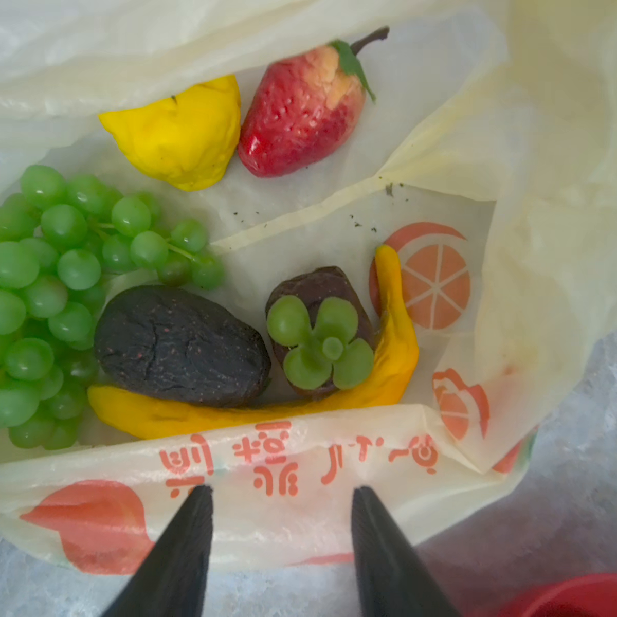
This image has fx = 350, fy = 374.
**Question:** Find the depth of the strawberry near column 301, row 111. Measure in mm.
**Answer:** 168 mm.

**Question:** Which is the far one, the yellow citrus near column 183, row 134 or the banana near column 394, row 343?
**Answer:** The banana.

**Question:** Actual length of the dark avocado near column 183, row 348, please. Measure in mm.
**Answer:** 83 mm.

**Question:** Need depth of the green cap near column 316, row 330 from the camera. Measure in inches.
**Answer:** 5.9 in.

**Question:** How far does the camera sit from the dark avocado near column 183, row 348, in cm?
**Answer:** 16.2 cm.

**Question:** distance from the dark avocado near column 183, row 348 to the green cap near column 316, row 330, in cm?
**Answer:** 6.3 cm.

